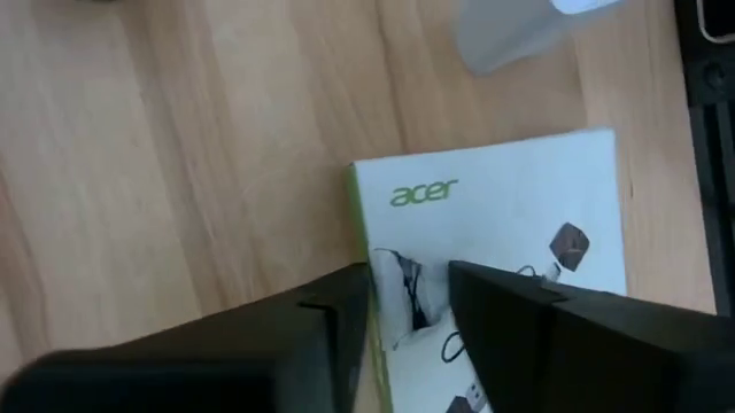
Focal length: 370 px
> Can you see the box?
yes
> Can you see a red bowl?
no
